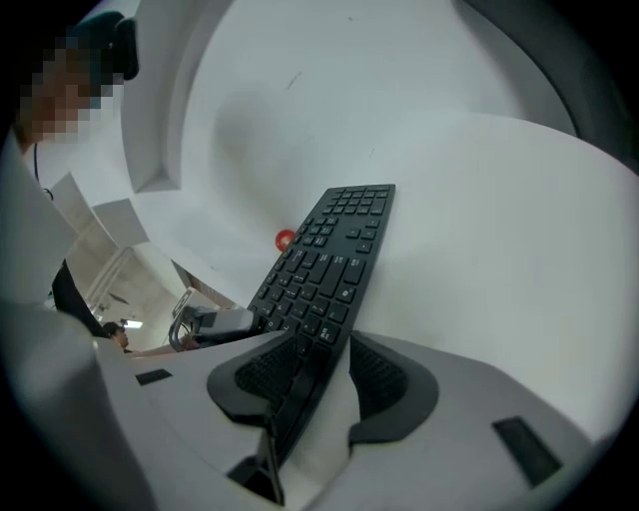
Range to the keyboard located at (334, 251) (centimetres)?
15.5 centimetres.

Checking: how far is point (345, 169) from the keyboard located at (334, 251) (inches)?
11.3 inches.

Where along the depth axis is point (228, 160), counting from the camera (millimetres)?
385 millimetres.

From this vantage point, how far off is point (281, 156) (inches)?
13.9 inches.

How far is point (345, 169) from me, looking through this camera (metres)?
0.342 metres.

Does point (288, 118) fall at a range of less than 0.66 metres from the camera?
Yes.

